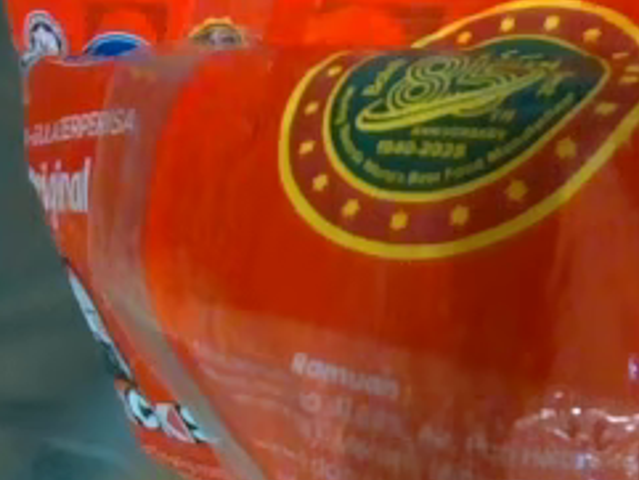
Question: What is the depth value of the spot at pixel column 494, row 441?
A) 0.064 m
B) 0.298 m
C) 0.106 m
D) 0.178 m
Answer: A

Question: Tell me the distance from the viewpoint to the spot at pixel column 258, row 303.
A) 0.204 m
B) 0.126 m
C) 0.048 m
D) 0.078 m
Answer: D

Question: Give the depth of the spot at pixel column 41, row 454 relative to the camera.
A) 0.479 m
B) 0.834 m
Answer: A

